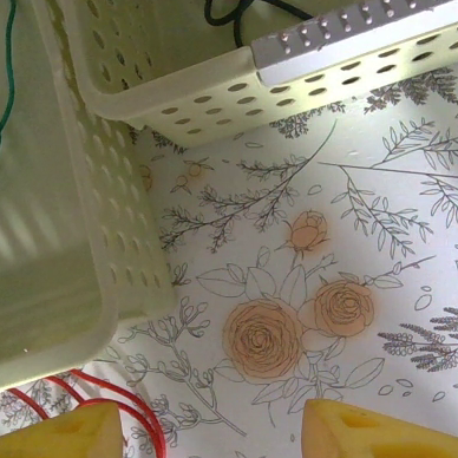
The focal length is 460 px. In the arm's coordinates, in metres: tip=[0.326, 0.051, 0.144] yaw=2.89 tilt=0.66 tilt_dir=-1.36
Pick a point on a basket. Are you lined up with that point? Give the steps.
Basket: at (57, 246)
Going straight down, the gripper lands at: (301, 362)
Offset right in the picture ≈ -0.133 m
Offset up in the picture ≈ 0.063 m
Picture right, in the arm's axes = (cos(yaw), sin(yaw)) = (cos(2.89), sin(2.89)) = (-0.969, 0.249)
Picture up, in the arm's axes = (-sin(yaw), cos(yaw)) = (-0.249, -0.969)
Move = offset right × picture right + offset up × picture up = -0.133 × (-0.969, 0.249) + 0.063 × (-0.249, -0.969) = (0.113, -0.094) m
Target = tip + move = (0.326, 0.051) + (0.113, -0.094) = (0.439, -0.043) m
Length of the move = √(0.113² + (-0.094)²) = 0.147 m
Lined up (within 0.02 m)? 0.147 ≥ 0.02, so no
